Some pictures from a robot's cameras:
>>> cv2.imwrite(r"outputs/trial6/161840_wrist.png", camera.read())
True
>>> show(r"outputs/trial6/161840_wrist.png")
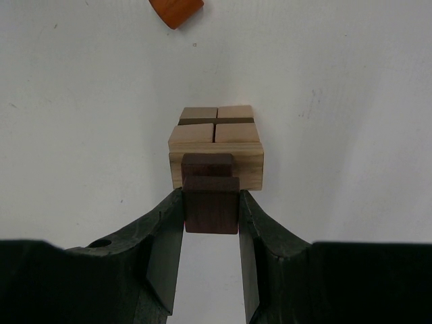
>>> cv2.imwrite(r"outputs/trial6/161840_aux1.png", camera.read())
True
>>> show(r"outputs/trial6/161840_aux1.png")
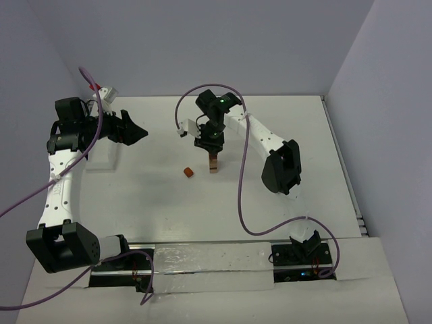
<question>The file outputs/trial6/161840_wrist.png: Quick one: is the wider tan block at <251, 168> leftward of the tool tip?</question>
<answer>no</answer>
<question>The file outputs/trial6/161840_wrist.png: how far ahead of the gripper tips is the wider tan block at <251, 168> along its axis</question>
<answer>About 24 mm.</answer>
